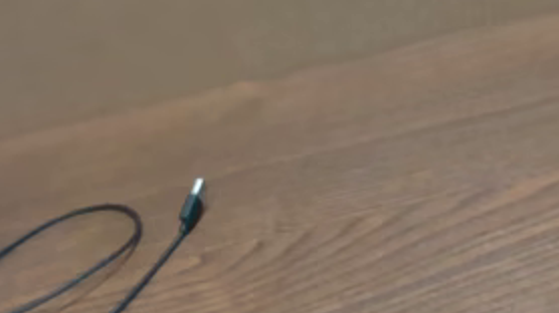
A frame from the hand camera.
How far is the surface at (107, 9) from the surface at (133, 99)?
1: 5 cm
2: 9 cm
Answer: 2
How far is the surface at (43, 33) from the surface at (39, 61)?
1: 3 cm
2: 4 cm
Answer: 1
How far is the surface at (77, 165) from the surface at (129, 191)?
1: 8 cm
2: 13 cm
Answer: 1
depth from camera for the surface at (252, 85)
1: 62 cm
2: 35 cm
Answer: 1
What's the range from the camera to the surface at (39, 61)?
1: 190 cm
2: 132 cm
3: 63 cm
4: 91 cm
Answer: 3
